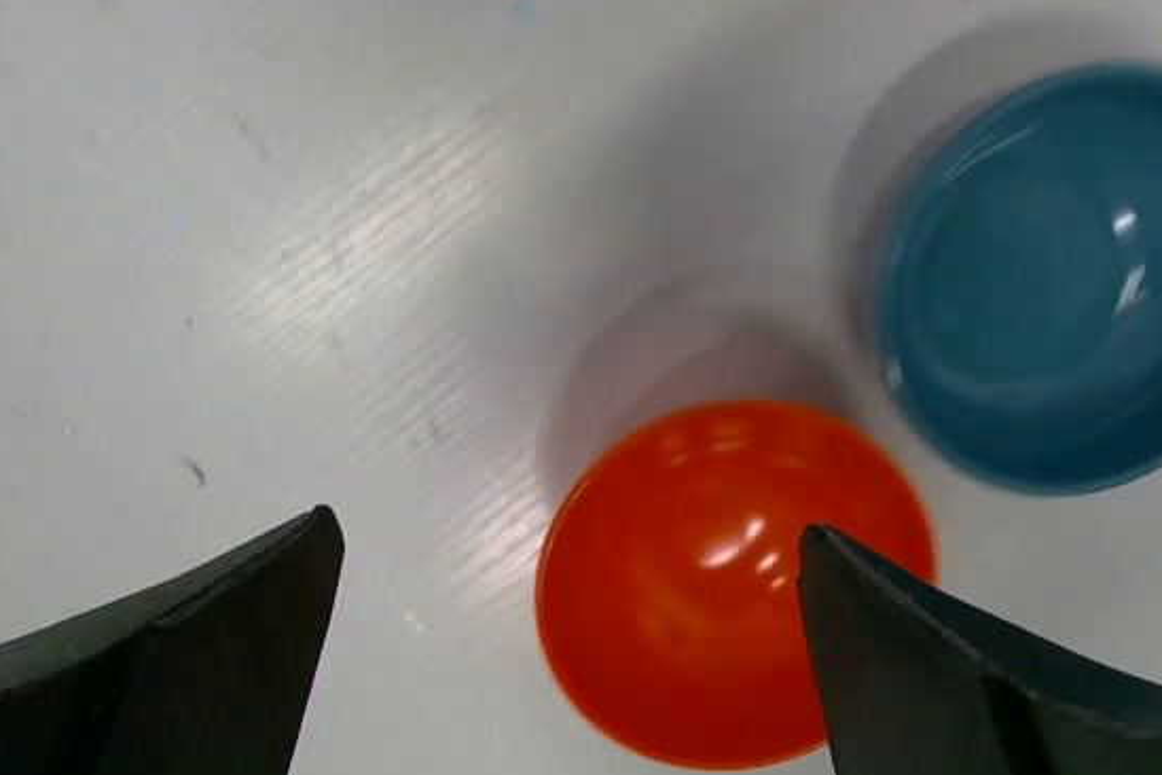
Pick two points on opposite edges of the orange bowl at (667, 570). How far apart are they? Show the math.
True span ≈ 11.1 cm
Edge pixels: (616, 740), (831, 415)
Apparent span = √((831 − 616)² + (740 − 415)²) = 390 px
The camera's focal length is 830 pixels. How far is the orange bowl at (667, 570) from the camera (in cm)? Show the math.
Distance from the camera = focal length × true span / apparent span = 830 × 11.1 / 390 = 23.6 cm
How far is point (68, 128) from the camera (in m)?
0.236
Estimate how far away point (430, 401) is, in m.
0.266
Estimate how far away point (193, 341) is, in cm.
25.6
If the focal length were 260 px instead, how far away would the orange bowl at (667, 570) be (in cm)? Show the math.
Distance from the camera = focal length × true span / apparent span = 260 × 11.1 / 390 = 7.4 cm
